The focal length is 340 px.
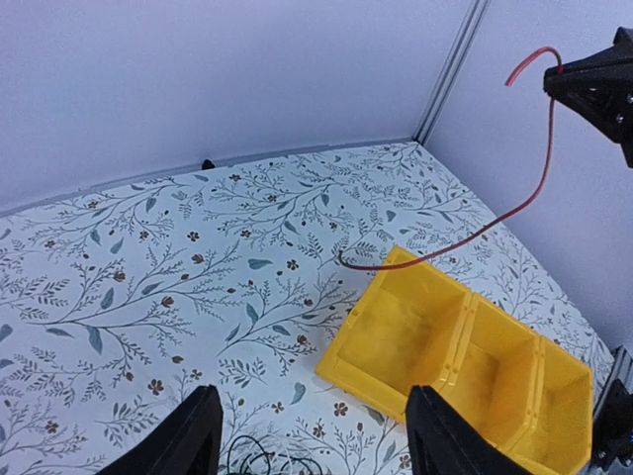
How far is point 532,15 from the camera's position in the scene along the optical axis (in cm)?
50.6

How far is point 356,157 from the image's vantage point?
2.239 ft

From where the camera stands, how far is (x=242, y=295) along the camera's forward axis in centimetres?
40.3

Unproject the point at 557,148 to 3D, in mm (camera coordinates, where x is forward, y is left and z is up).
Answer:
(561, -507, 174)

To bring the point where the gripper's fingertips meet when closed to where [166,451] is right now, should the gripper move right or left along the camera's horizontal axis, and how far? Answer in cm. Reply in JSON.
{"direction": "left", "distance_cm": 3.2}

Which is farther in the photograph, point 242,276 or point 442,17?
point 442,17

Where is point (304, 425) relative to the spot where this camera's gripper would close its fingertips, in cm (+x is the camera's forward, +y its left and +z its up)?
(21.8, 1.0, -14.7)

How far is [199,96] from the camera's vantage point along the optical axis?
48.1 cm

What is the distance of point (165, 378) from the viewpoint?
1.011ft

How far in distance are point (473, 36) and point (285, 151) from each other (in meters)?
0.527

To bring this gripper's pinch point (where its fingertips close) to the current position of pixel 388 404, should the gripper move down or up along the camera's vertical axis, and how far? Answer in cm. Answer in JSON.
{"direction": "down", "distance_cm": 12.4}

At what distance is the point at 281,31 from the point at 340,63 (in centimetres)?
14.7

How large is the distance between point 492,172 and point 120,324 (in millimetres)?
784

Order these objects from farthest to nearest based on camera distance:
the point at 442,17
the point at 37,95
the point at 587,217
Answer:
the point at 442,17
the point at 587,217
the point at 37,95

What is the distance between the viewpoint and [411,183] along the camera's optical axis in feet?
2.196

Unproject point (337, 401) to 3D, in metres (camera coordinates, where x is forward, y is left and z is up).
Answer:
(0.337, -0.027, -0.184)

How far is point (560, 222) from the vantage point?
0.590 meters

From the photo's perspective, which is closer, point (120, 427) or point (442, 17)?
point (120, 427)

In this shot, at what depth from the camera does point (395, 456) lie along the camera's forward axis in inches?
11.94

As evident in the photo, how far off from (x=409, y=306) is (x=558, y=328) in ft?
1.077

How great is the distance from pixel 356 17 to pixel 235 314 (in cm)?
51.9

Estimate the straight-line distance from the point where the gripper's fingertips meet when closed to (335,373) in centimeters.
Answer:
24.6

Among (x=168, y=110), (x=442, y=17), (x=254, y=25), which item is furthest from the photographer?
(x=442, y=17)

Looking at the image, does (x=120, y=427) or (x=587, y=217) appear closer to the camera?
(x=120, y=427)

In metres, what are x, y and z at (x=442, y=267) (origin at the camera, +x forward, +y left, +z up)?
(0.521, -0.211, -0.057)

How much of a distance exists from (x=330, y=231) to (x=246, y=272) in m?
0.154

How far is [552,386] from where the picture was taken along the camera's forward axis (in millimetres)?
379
